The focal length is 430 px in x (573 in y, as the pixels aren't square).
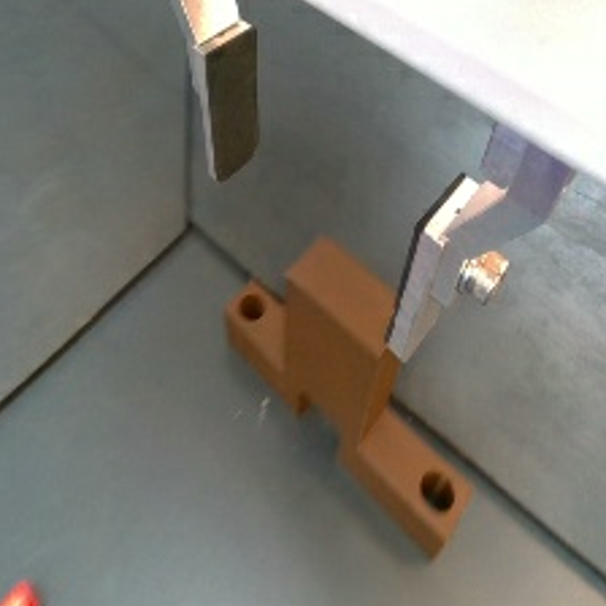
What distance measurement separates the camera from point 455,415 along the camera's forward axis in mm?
279

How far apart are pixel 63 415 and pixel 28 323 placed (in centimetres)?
5.7

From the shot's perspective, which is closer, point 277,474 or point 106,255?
point 277,474

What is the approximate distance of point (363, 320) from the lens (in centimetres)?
20.7

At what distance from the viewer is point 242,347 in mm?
307

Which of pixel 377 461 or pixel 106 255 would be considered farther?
pixel 106 255

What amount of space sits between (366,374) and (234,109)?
0.111m

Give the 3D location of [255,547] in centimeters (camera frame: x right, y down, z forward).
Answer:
(-2.8, 11.0, 24.8)

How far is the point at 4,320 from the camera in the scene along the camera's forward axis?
0.284 metres

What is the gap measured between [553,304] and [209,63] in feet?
0.724

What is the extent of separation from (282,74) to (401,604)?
0.943 ft

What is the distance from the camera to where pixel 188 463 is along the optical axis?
272 millimetres

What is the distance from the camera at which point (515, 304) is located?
0.873 feet

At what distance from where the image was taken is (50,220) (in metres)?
0.304

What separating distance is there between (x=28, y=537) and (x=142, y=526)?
0.068m

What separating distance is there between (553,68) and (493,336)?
22.8cm

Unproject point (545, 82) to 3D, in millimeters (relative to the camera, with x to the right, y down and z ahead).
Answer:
(35, -24, 63)

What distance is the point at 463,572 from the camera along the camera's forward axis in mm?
247

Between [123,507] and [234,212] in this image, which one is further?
[234,212]

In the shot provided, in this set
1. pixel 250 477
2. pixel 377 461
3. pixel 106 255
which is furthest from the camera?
pixel 106 255

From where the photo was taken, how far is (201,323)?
0.330 meters

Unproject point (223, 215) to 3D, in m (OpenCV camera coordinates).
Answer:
(-0.068, -0.056, 0.362)

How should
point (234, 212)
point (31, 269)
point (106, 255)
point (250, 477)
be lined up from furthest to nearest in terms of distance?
point (234, 212)
point (106, 255)
point (31, 269)
point (250, 477)
